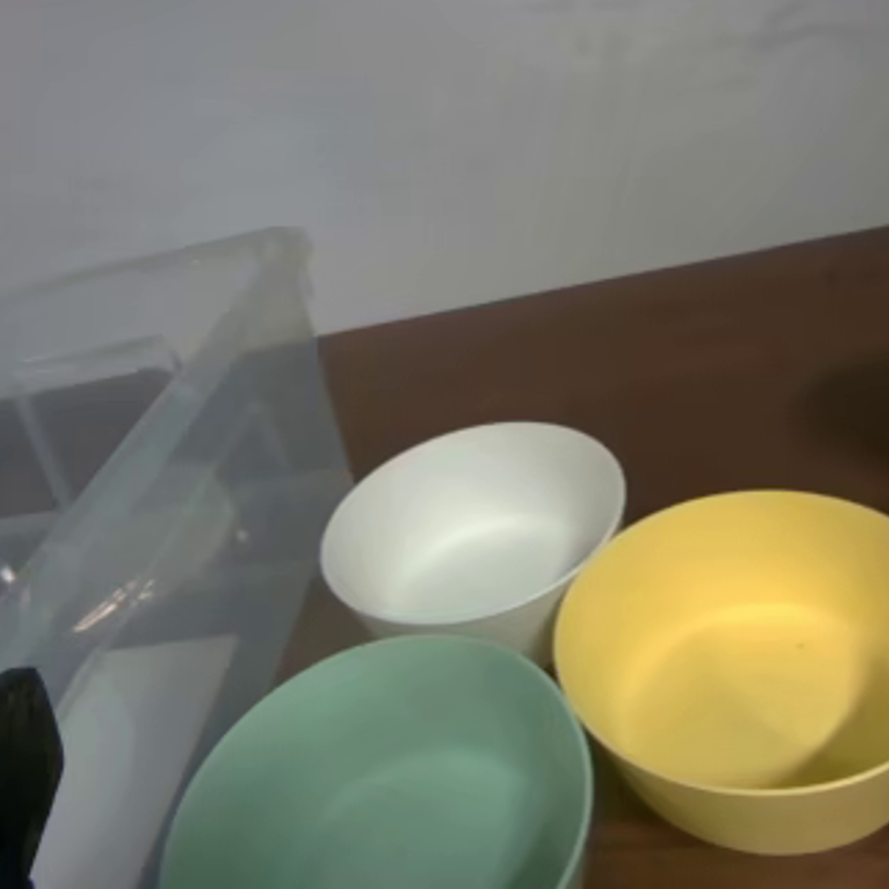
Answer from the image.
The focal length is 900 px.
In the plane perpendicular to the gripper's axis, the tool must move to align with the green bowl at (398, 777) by 3 centimeters to the left and 17 centimeters down.
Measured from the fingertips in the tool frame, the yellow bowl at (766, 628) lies 10 centimeters to the right, 14 centimeters down and 18 centimeters forward.
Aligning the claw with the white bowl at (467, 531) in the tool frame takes 1 centimeter to the left and 15 centimeters down.
